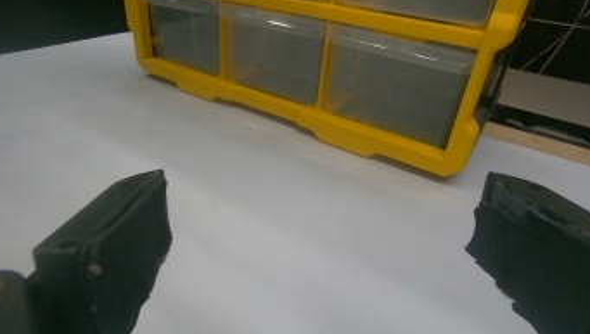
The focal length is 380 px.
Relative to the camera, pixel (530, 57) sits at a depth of one thousand seven hundred eighty-seven millimetres.
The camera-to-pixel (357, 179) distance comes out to three hundred nine millimetres.
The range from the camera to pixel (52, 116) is three hundred sixty-two millimetres.
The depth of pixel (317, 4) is three hundred thirteen millimetres.
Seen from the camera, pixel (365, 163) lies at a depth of three hundred thirty-two millimetres.
